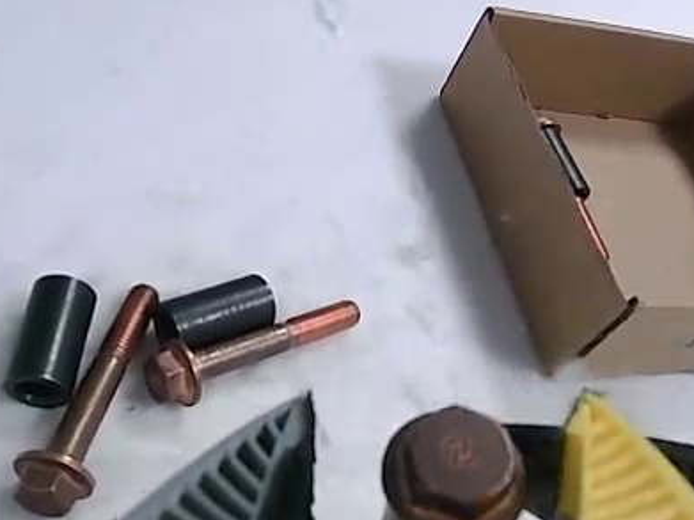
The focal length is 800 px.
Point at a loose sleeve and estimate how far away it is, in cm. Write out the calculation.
Location: (50, 338)
Edges: (33, 407), (70, 275)
Apparent span = sqrt((70 - 33)**2 + (407 - 275)**2) = 137 px
Actual span ~ 3.8 cm
Depth = focal length * actual span / apparent span = 800 * 3.8 / 137 = 22.2 cm
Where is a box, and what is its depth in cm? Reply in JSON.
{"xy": [515, 208], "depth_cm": 30.5}
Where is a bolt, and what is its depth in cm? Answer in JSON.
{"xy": [91, 403], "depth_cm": 21.4}
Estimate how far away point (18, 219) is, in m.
0.251
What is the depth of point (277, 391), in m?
0.247
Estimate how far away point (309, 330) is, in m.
0.255
